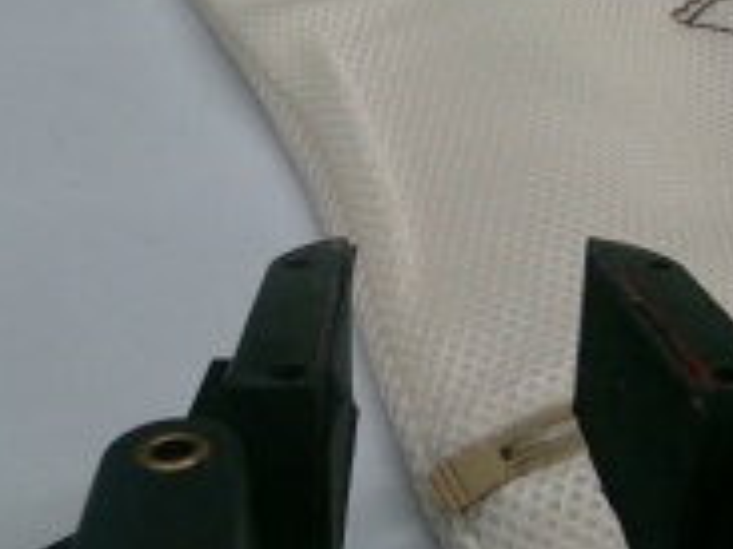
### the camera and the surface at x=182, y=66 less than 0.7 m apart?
yes

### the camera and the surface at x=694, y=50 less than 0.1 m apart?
no

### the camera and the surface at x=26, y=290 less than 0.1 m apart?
no

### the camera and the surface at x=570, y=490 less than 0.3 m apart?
yes

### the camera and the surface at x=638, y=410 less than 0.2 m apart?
yes

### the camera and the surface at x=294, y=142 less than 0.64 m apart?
yes

